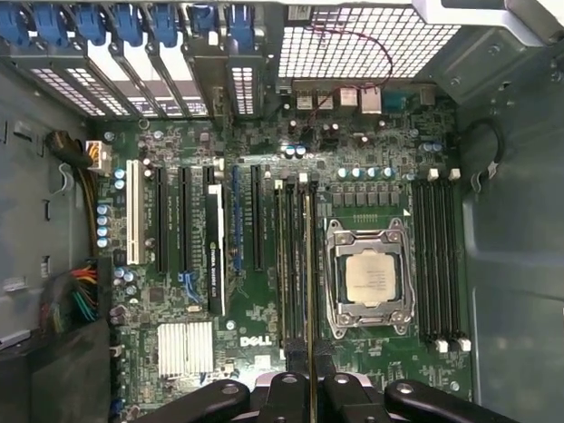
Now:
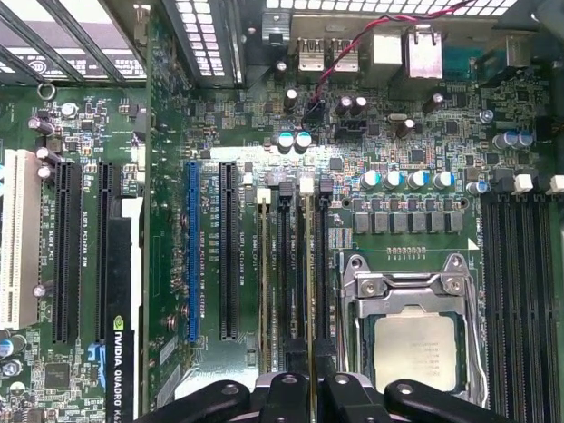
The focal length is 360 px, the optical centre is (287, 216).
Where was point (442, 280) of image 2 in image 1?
[387, 234]
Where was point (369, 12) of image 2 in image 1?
[337, 77]
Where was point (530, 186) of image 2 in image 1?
[437, 175]
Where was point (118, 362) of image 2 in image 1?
[213, 265]
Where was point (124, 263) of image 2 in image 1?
[214, 216]
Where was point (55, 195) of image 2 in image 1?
[154, 187]
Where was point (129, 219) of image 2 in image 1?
[215, 194]
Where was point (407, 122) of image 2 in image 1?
[363, 138]
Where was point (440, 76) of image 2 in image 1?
[379, 112]
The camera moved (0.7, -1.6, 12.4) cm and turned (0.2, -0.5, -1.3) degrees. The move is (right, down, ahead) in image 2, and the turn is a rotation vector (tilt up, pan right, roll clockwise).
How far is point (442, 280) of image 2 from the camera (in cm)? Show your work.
Match in image 1: (387, 234)
Lens distortion: small
Corrected for the turn = (387, 234) rotated by (-0.2, 0.5, 1.3) degrees = (390, 238)
Shift in x = 390 - 442 = -52 px
Pixels from centre = 390 - 287 = 103 px
Depth = (focal length * move right - pixels from centre * move ahead) / shift = (360 * 0.7 - 103 * 12.4) / (-52) = (252 - 1277.2) / (-52) = -1025.2 / (-52) = 19.7 cm
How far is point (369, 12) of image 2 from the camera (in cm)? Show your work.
Match in image 1: (337, 77)
Lens distortion: small
Corrected for the turn = (337, 77) rotated by (-0.2, 0.5, 1.3) degrees = (343, 79)
Shift in y = 79 - 12 = 67 px
Pixels from centre = 79 - 216 = -137 px
Depth = (focal length * move down - pixels from centre * move ahead) / shift = (360 * (-1.6) - (-137) * 12.4) / 67 = (-576 - (-1698.8)) / 67 = 1122.8 / 67 = 16.8 cm
